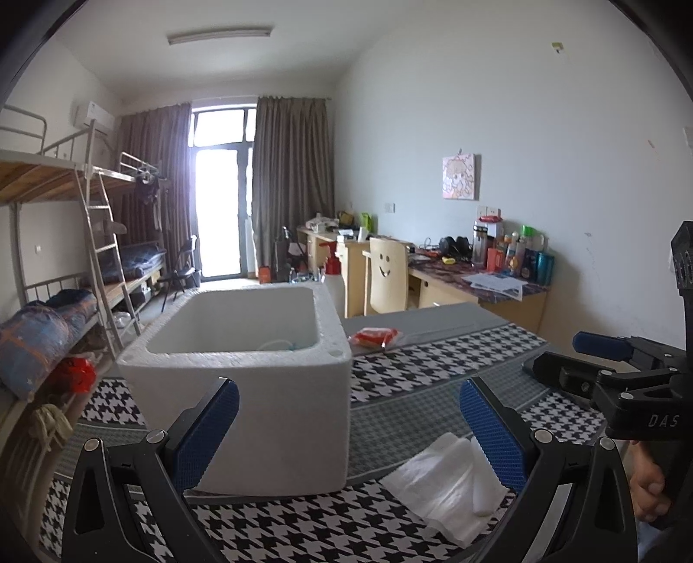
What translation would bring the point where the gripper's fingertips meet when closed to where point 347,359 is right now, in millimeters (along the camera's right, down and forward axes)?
(0, 0, 30)

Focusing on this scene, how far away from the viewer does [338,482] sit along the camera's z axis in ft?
0.673

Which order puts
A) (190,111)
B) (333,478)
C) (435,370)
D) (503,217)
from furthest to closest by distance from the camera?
(190,111) → (503,217) → (435,370) → (333,478)

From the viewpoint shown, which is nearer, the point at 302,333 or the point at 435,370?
the point at 302,333

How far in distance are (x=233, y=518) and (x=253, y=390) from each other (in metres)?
0.153

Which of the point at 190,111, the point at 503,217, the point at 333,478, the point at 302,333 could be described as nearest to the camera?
the point at 333,478

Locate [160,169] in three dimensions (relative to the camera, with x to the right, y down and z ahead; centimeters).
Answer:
(-256.3, -180.7, 264.0)

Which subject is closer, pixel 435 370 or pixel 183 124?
pixel 435 370

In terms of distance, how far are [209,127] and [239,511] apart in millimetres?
4263

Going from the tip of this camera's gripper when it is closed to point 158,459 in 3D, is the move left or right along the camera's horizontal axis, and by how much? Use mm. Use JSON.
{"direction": "left", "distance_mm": 53}

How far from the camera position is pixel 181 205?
2.925 metres

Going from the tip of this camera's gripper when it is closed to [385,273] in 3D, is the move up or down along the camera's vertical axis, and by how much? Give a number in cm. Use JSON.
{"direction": "up", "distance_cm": 17.9}

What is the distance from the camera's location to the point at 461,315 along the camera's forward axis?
642 mm

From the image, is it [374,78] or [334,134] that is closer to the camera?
[374,78]

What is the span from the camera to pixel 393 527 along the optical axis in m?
0.172

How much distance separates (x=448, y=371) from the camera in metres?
0.415

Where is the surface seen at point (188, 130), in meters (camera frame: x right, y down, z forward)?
(-2.212, -2.363, 2.617)

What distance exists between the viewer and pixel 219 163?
3.108m

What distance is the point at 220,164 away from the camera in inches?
123.00

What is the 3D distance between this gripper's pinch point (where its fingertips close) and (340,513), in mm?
170

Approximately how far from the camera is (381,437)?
0.286m

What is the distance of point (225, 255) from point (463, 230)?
323.5 centimetres

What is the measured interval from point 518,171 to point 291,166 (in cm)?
311.6

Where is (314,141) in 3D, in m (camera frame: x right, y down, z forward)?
(-0.499, -2.326, 3.350)

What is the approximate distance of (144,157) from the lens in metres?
2.472

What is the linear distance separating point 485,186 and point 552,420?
141.2cm

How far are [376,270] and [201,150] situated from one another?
333.5 centimetres
